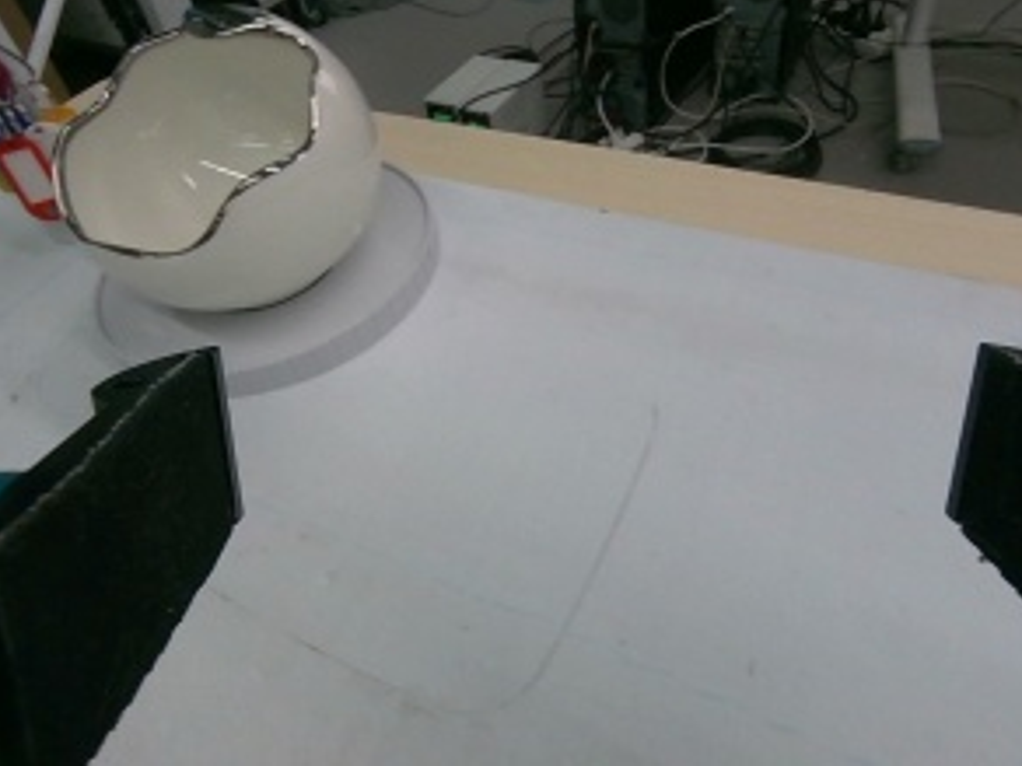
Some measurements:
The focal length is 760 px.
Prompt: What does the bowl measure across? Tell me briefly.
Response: Best guess: 120 mm.

